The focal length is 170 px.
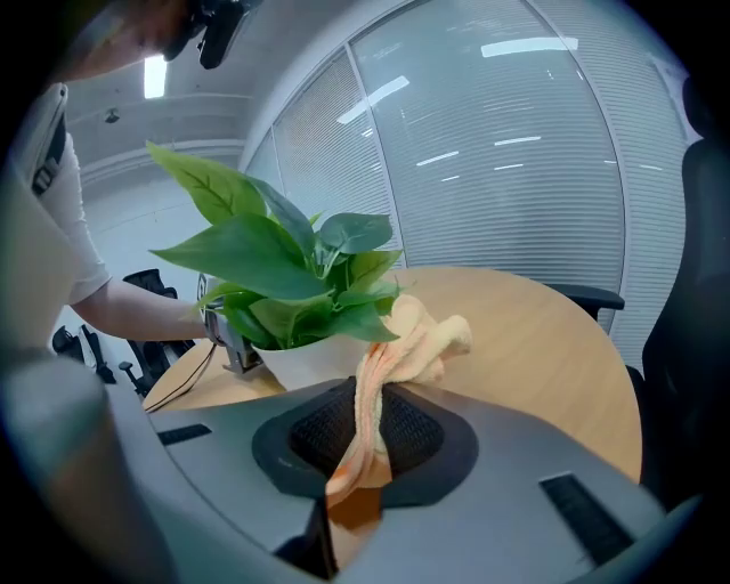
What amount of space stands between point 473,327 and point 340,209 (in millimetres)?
1130

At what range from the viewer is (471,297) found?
34.9cm

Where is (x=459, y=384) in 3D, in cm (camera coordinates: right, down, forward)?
(10.0, 10.2, 16.0)

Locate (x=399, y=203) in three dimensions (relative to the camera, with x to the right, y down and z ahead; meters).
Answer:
(0.178, -0.472, 0.863)

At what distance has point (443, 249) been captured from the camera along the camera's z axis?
0.813m

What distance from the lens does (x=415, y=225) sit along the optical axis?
0.856 metres

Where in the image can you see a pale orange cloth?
[392,349]

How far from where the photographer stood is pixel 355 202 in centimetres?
102.4

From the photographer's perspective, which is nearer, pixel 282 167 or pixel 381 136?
pixel 381 136

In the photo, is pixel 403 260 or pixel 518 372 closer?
pixel 518 372

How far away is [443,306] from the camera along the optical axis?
346mm

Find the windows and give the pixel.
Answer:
[514,149]

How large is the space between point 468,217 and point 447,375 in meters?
0.763

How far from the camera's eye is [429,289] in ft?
1.502

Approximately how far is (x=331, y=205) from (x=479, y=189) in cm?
94.1

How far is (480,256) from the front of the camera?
2.320ft

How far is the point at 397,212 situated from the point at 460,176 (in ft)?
1.205

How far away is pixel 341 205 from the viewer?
1.099 meters
